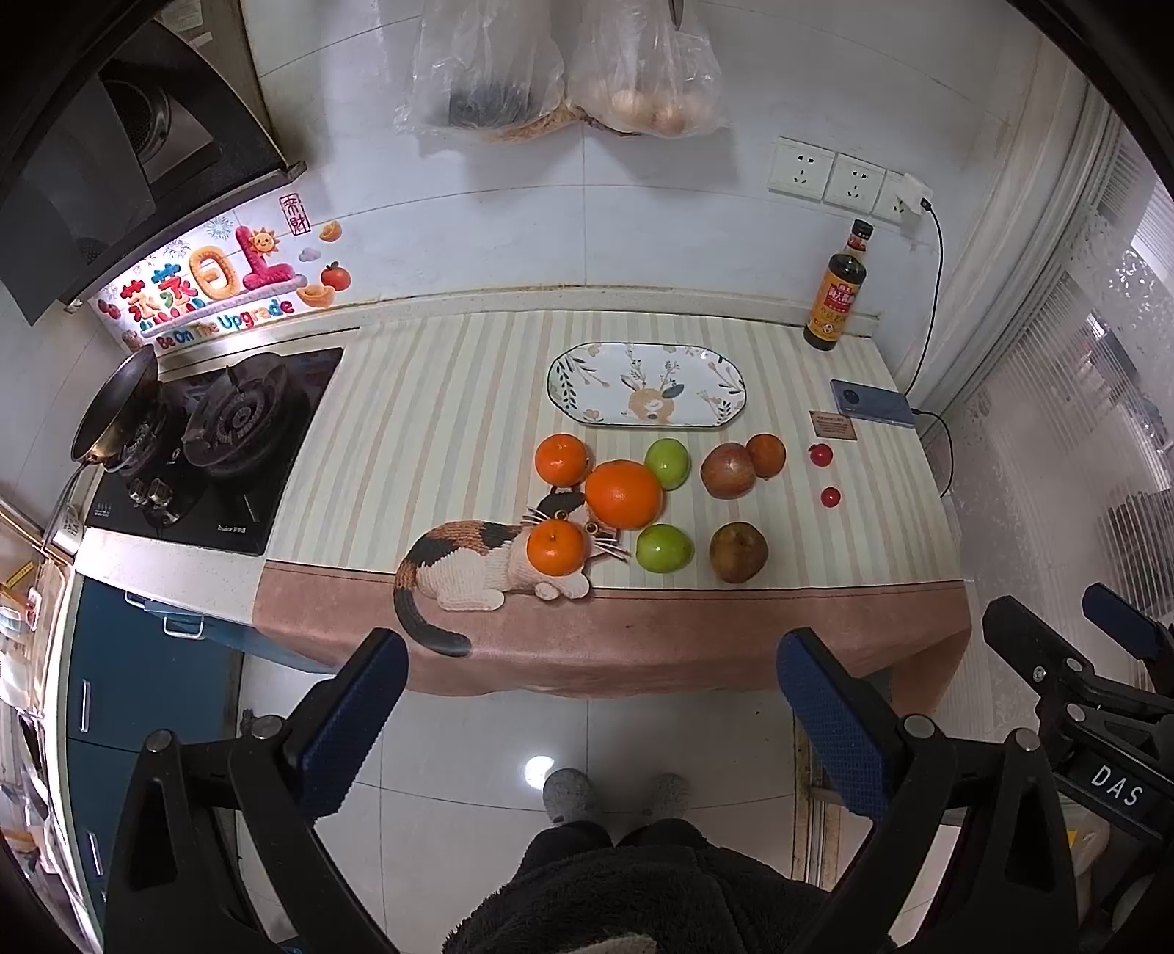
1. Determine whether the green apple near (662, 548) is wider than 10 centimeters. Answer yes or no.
no
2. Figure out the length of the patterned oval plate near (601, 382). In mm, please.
Roughly 280 millimeters at its longest.
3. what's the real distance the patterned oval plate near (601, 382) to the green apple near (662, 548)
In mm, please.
About 277 millimeters, straight-line.
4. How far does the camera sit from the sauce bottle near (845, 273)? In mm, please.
Depth: 547 millimeters.
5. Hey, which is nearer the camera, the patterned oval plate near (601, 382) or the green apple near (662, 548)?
The green apple, it seems.
